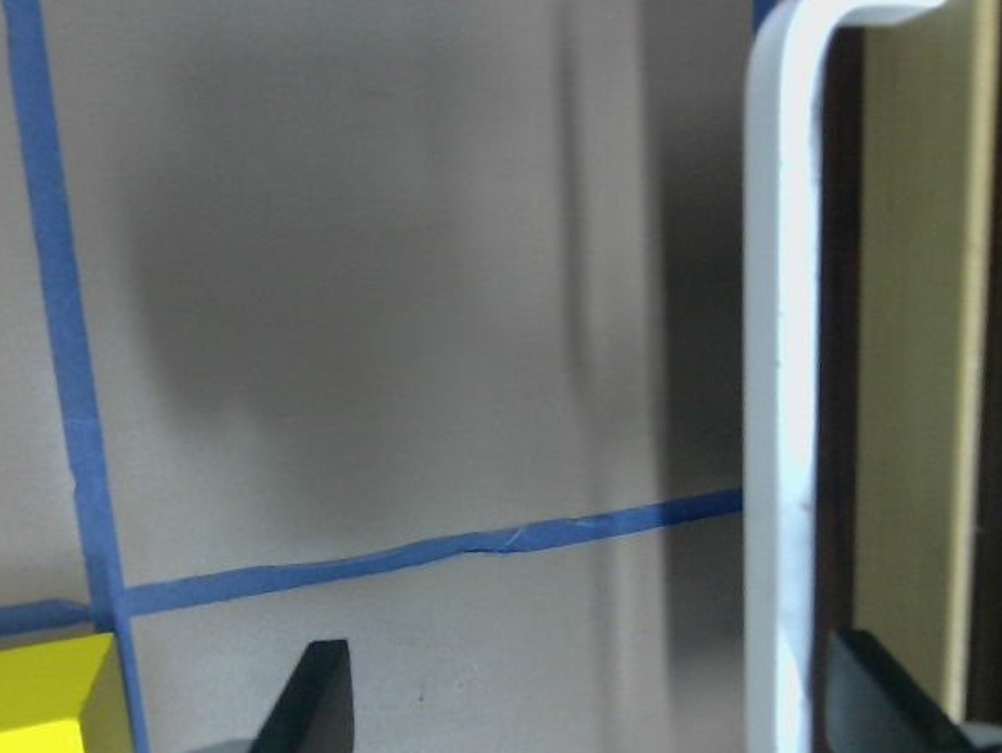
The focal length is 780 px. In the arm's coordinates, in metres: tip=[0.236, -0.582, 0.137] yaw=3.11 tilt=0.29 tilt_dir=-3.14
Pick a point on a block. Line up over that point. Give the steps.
Block: at (51, 698)
Going straight down, the gripper lands at: (458, 500)
Error right in the image ≈ -0.123 m
Error up in the image ≈ -0.034 m
Image right, in the arm's axes = (cos(yaw), sin(yaw)) = (cos(3.11), sin(3.11)) = (-1.000, 0.032)
Image up, in the arm's axes = (-sin(yaw), cos(yaw)) = (-0.032, -1.000)
Move = error right · image right + error up · image up = -0.123 · (-1.000, 0.032) + (-0.034) · (-0.032, -1.000) = (0.124, 0.030) m
Goal = tip + move = (0.236, -0.582) + (0.124, 0.030) = (0.360, -0.552) m
Distance to move = √(0.124² + 0.030²) = 0.128 m
Lined up already (within 0.02 m)? 0.128 ≥ 0.02, so no
